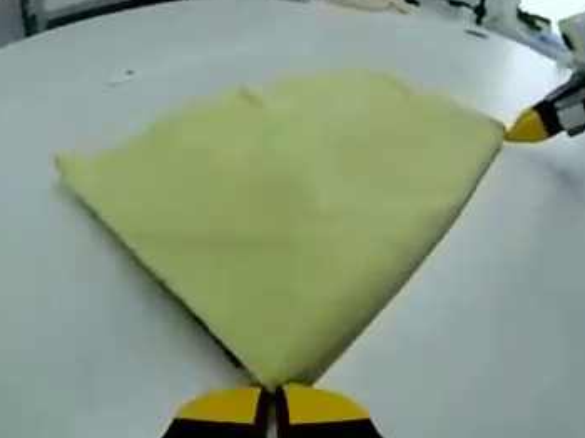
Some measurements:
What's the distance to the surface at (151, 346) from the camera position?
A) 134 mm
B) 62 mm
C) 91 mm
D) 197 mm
A) 134 mm

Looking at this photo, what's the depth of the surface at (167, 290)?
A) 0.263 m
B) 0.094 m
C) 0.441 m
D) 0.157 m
D) 0.157 m

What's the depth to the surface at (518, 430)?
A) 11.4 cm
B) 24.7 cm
A) 11.4 cm

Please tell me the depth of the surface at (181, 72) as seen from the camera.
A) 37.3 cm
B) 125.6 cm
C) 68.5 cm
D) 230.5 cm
A) 37.3 cm

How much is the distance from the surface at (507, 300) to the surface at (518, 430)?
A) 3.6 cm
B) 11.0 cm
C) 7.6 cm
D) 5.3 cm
C) 7.6 cm

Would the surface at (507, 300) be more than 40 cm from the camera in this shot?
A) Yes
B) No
B) No

